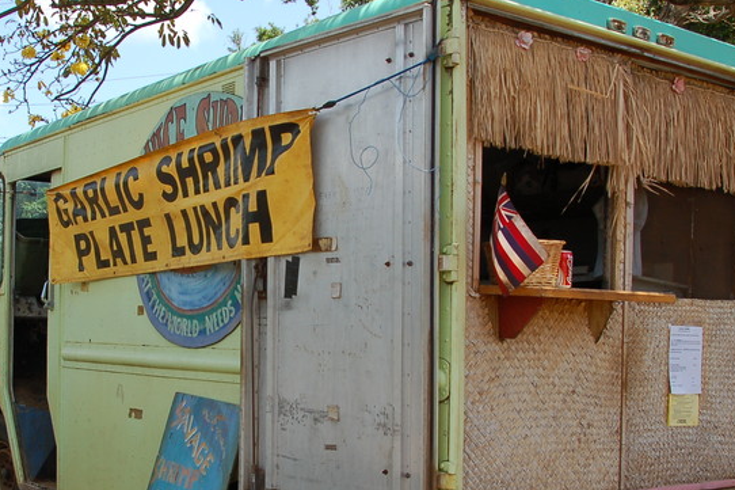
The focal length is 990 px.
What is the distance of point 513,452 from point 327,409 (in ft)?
2.64

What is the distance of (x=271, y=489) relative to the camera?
4.49m

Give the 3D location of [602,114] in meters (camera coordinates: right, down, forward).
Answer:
(1.04, -0.57, 4.61)

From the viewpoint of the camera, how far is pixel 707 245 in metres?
5.33

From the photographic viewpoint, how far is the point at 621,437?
4.68 metres

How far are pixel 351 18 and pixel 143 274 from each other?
2046mm

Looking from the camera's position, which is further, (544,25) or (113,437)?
(113,437)

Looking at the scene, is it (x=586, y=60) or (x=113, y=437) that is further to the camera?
(x=113, y=437)

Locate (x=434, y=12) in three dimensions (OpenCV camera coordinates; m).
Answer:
(0.26, -0.91, 4.03)

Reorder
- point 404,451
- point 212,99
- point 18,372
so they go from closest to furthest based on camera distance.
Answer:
point 404,451
point 212,99
point 18,372

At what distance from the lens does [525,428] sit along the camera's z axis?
4281mm

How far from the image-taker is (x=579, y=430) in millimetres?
4500

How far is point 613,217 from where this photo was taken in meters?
4.74

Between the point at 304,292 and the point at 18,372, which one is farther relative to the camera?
the point at 18,372

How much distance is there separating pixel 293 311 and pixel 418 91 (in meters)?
1.14

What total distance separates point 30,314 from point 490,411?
4.41 m

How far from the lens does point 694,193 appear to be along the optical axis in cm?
532

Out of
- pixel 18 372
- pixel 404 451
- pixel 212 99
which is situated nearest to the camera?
pixel 404 451

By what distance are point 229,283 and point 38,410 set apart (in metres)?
2.84

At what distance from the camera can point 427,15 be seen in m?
4.04

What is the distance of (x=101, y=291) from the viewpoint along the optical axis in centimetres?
598

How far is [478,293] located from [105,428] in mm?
2876

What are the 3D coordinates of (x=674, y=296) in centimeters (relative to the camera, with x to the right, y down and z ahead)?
(137, 24, 463)
